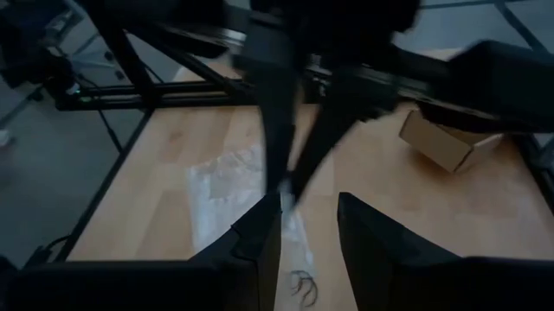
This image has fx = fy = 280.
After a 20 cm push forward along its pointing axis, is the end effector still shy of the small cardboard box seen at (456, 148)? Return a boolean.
true
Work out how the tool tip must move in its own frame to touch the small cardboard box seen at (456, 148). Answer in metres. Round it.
0.24 to the right, 0.07 down and 0.28 forward
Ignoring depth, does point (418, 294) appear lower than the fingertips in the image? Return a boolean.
true
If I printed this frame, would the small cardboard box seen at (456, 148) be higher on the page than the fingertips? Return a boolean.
true
